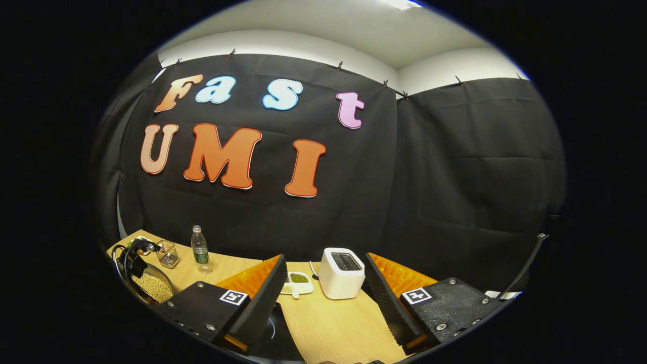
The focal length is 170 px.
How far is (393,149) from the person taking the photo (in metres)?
0.902

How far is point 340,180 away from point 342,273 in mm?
516

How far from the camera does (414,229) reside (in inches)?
28.22

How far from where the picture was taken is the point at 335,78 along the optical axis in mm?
751

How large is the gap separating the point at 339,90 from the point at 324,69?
201 millimetres

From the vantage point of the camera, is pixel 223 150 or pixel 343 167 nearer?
pixel 223 150

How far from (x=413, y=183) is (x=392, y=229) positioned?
1.034 ft

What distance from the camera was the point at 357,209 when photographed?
0.843m

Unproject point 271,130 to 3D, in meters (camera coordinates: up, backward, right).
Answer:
(0.287, -0.665, -0.240)

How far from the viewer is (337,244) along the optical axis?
0.824 m

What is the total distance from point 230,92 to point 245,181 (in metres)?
0.534

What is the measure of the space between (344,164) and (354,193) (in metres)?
0.178

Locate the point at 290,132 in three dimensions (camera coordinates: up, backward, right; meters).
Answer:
(0.281, -0.697, -0.156)

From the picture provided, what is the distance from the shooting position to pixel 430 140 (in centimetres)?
70.7

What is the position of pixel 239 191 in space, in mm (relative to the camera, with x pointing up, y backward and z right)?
(-27, -638, -371)

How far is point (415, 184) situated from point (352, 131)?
18.31 inches

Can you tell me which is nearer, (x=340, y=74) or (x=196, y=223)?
(x=196, y=223)

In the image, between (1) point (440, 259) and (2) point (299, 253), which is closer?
(1) point (440, 259)

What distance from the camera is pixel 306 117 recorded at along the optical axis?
715 millimetres

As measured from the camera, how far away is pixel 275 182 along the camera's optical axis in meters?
0.690

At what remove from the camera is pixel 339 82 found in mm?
763
